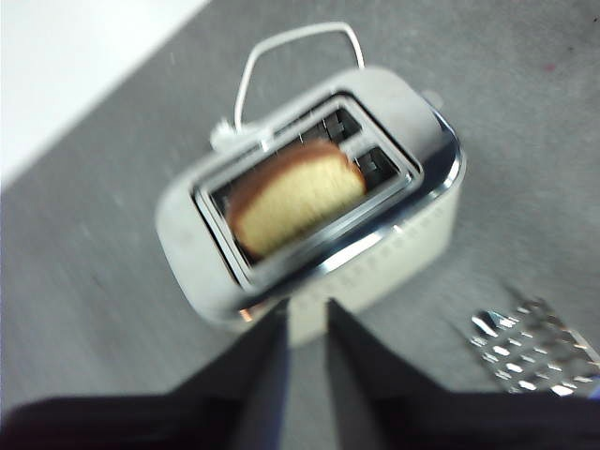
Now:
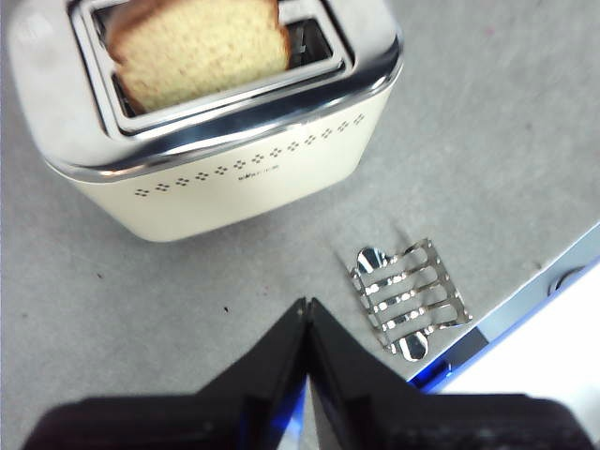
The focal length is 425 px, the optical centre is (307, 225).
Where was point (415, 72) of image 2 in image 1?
[485, 130]
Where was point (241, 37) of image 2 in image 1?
[322, 182]
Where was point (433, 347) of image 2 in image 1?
hidden
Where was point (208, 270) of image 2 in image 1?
hidden
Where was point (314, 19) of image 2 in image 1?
[376, 146]
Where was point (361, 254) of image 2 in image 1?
[476, 318]
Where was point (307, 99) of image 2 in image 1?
[388, 216]
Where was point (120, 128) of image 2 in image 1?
[247, 278]
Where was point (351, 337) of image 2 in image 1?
on the gripper
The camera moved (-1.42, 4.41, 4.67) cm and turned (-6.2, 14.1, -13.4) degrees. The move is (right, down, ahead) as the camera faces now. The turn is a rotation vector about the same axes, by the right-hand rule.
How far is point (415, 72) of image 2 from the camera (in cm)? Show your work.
In image 1: (485, 130)
Lens distortion: small
With the camera's turn undone = (485, 130) rotated by (6.2, -14.1, 13.4) degrees = (396, 120)
Disparity in y = 120 - 72 = 48 px
Pixels from centre = 120 - 225 = -105 px
Depth = (focal length × move down - pixels from centre × move ahead) / disparity = (425 × 4.41 - (-105) × 4.67) / 48 = (1874.25 - (-490.35)) / 48 = 2364.6 / 48 = 49.3 cm
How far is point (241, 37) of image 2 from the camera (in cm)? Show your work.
In image 1: (322, 182)
Lens distortion: small
With the camera's turn undone = (322, 182) rotated by (6.2, -14.1, 13.4) degrees = (232, 126)
Disparity in y = 126 - 37 = 89 px
Pixels from centre = 126 - 225 = -99 px
Depth = (focal length × move down - pixels from centre × move ahead) / disparity = (425 × 4.41 - (-99) × 4.67) / 89 = (1874.25 - (-462.33)) / 89 = 2336.58 / 89 = 26.3 cm
